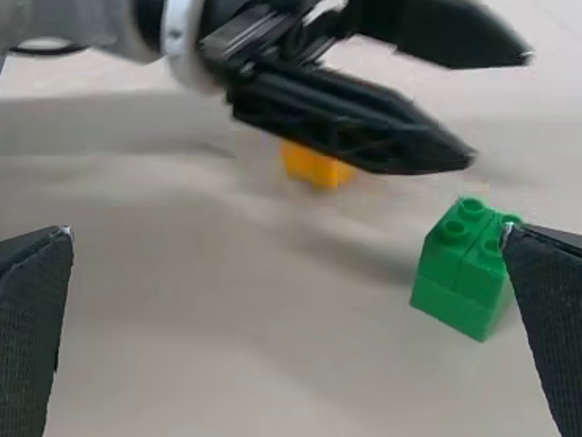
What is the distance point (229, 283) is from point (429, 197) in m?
0.10

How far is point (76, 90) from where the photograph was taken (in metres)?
0.37

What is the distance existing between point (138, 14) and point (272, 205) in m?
0.10

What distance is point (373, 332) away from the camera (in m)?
0.24

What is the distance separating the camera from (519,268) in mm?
101

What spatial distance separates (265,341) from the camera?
0.23 m

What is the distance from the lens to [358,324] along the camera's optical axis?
24.1 cm

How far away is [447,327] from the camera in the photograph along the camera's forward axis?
0.24 metres

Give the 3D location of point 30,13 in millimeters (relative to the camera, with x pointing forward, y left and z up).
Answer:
(241, 106, 84)

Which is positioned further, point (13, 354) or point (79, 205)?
point (79, 205)

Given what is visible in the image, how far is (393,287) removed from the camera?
0.25 meters

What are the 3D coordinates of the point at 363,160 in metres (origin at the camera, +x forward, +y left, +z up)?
(0.217, -0.025, 0.020)

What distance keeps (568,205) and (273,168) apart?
0.443 ft

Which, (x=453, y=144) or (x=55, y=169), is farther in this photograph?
(x=55, y=169)

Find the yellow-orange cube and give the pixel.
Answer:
(320, 164)

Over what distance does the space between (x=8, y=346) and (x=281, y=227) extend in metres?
0.21

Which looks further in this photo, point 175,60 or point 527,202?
point 527,202

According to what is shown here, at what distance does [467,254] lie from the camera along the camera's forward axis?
0.23 metres
